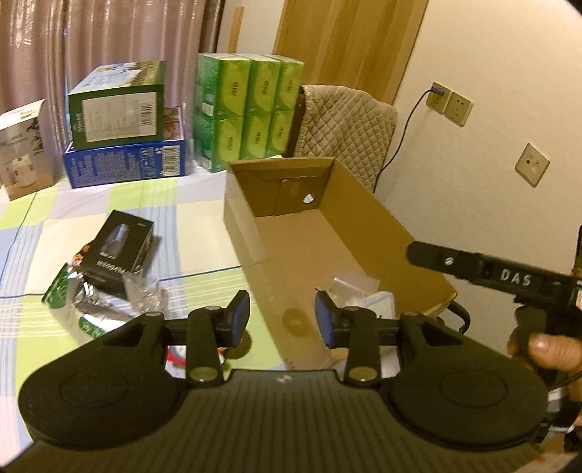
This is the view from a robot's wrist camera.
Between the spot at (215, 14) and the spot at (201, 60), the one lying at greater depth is the spot at (215, 14).
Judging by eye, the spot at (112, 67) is 0.492 meters from the camera.
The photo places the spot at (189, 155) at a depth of 0.644 meters.
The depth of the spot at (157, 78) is 0.441 meters.
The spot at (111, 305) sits 0.327 meters from the camera.
